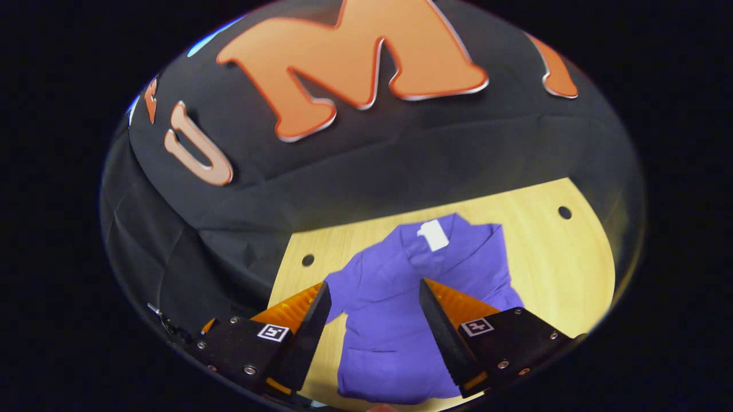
How far is the garment at column 395, row 320 from where the picture was taken (centimeters)?
32.6 centimeters
How far is the spot at column 430, row 262 from where the picture was taken (centimeters)?
41.3 centimeters
How far is the spot at column 359, row 255 from where the picture was taken (centimeters)?
50.8 centimeters
How far is the spot at column 406, row 249 from where the picture was taken (centimeters)?
46.1 centimeters
